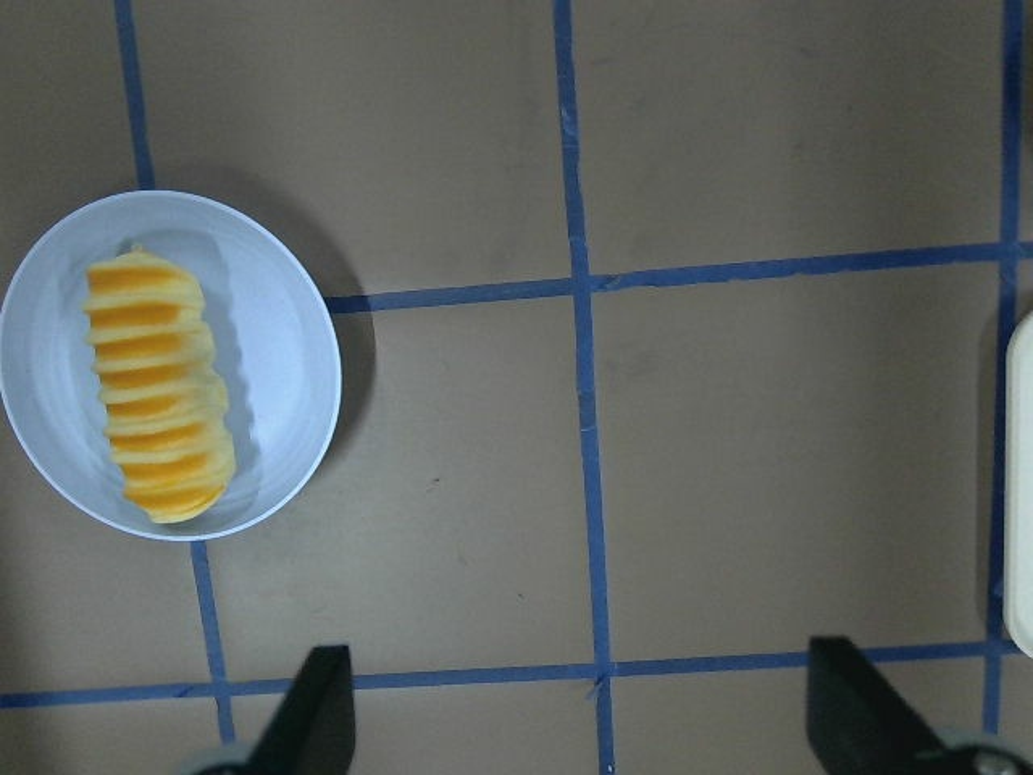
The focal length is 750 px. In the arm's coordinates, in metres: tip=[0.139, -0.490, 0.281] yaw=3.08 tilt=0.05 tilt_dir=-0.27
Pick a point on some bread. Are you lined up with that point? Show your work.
Bread: pixel (163, 394)
Spot straight below the gripper: (563, 435)
Offset right in the image ≈ -0.217 m
Offset up in the image ≈ 0.032 m
Image right, in the arm's axes = (cos(yaw), sin(yaw)) = (cos(3.08), sin(3.08)) = (-0.998, 0.062)
Image up, in the arm's axes = (-sin(yaw), cos(yaw)) = (-0.062, -0.998)
Move = offset right × image right + offset up × image up = -0.217 × (-0.998, 0.062) + 0.032 × (-0.062, -0.998) = (0.215, -0.045) m
Target = tip + move = (0.139, -0.490) + (0.215, -0.045) = (0.354, -0.535) m
Length of the move = √(0.215² + (-0.045)²) = 0.220 m
Lined up (within 0.02 m)? 0.220 ≥ 0.02, so no
